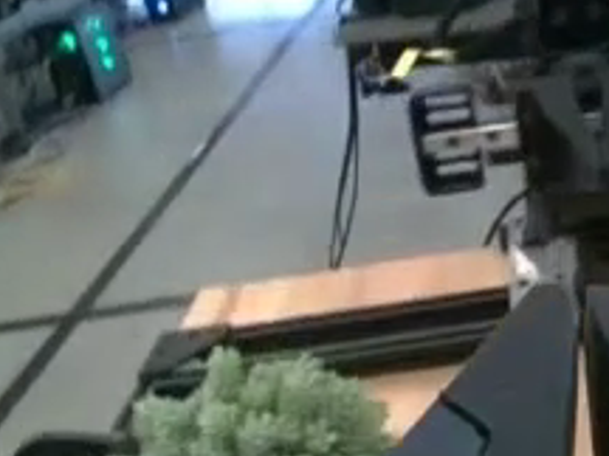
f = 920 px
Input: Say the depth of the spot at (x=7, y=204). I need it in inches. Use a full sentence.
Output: The camera sees the spot at (x=7, y=204) at a depth of 157.4 in.
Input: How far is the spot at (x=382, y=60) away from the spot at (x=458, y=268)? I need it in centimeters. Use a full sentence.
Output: In the real scene, the spot at (x=382, y=60) and the spot at (x=458, y=268) are separated by 43.0 cm, point to point.
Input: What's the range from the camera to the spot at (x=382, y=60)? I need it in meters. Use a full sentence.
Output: Relative to the camera, the spot at (x=382, y=60) sits at a depth of 1.143 m.
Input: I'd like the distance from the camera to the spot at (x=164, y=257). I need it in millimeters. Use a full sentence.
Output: The range from the camera to the spot at (x=164, y=257) is 3115 mm.
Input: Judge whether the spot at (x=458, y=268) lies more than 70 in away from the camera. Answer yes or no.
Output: No
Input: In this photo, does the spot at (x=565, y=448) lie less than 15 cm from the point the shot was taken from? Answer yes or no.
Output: Yes
